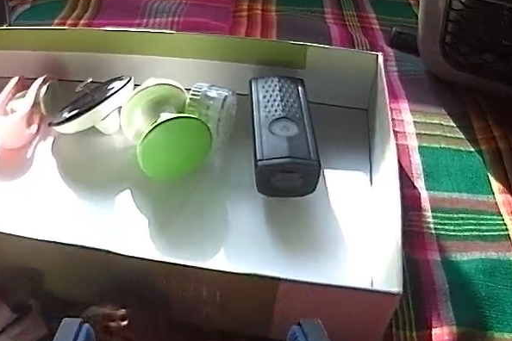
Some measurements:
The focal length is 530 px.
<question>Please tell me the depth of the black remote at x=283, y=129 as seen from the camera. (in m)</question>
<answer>0.222m.</answer>
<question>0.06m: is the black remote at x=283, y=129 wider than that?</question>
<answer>Nope.</answer>
